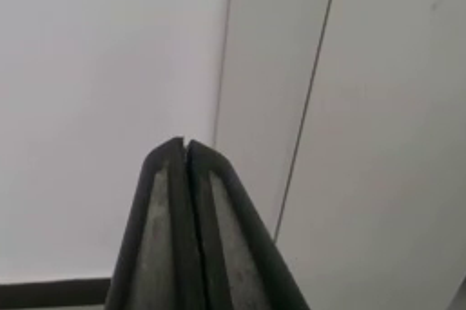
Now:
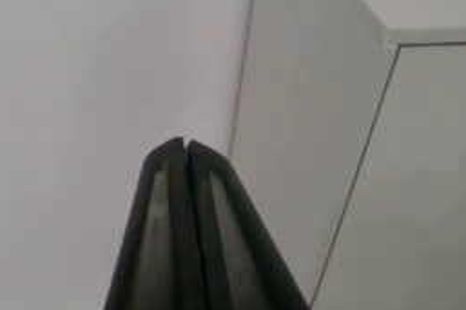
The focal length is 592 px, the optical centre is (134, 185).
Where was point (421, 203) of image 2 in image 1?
[367, 108]
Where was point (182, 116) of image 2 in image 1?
[174, 65]
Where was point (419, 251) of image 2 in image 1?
[370, 154]
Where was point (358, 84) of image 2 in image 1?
[311, 4]
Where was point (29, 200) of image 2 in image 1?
[39, 145]
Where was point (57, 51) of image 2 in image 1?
[63, 4]
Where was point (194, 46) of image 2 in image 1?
out of view
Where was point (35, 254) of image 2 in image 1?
[43, 198]
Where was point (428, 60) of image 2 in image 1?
out of view
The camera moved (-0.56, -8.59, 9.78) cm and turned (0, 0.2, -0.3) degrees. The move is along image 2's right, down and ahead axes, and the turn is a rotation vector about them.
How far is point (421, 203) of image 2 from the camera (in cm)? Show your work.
Match in image 1: (367, 108)
Lens distortion: small
With the camera's turn undone = (367, 108) rotated by (0, -0.2, 0.3) degrees = (365, 109)
Disparity in y = 109 − 203 = -94 px
Pixels from centre = 109 − 185 = -76 px
Depth = (focal length × move down − pixels from centre × move ahead) / disparity = (592 × (-8.59) − (-76) × 9.78) / (-94) = (-5085.28 − (-743.28)) / (-94) = -4342 / (-94) = 46.2 cm
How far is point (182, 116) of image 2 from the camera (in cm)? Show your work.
Match in image 1: (174, 65)
Lens distortion: small
With the camera's turn undone = (174, 65) rotated by (0, -0.2, 0.3) degrees = (173, 65)
Disparity in y = 65 − 116 = -51 px
Pixels from centre = 65 − 185 = -120 px
Depth = (focal length × move down − pixels from centre × move ahead) / disparity = (592 × (-8.59) − (-120) × 9.78) / (-51) = (-5085.28 − (-1173.6)) / (-51) = -3911.68 / (-51) = 76.7 cm
